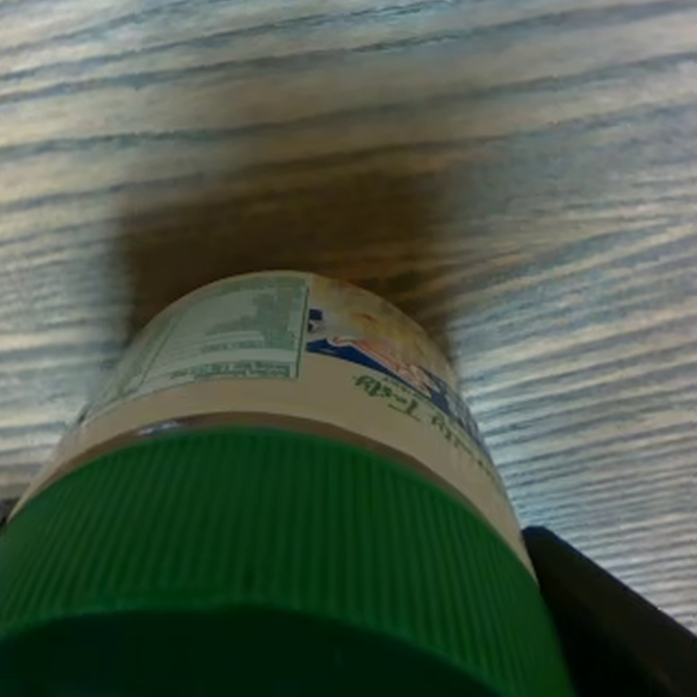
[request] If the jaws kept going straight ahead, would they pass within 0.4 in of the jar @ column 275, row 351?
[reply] No
